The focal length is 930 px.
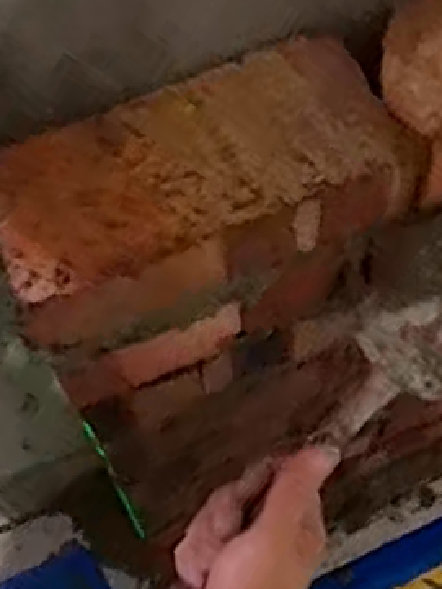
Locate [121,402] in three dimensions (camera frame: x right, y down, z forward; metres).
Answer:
(-0.059, 0.065, 0.557)

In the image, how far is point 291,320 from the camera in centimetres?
58.3

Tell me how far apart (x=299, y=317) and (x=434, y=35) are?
0.176 metres

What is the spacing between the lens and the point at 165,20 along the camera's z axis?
0.500m

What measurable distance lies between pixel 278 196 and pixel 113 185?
0.276ft

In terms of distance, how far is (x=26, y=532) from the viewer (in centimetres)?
88.8

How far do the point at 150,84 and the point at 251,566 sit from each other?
265 mm

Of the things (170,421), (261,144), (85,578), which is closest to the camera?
(261,144)

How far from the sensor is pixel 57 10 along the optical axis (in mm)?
470

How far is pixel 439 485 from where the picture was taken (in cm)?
87.7

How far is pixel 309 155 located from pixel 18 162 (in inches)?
5.96

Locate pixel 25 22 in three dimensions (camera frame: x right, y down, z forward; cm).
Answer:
(-9.1, -12.5, 46.7)

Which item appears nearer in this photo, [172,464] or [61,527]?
[172,464]

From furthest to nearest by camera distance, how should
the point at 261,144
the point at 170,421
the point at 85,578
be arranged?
1. the point at 85,578
2. the point at 170,421
3. the point at 261,144

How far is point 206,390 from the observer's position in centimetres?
59.8

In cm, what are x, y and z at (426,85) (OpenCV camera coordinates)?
(11.1, -11.1, 52.2)

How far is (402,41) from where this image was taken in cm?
53.9

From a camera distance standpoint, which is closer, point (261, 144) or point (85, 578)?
point (261, 144)

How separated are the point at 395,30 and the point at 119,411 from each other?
0.881 ft

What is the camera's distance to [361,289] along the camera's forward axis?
582 mm

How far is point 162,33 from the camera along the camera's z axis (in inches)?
19.84

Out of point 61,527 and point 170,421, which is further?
point 61,527

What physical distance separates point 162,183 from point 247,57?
0.094 m
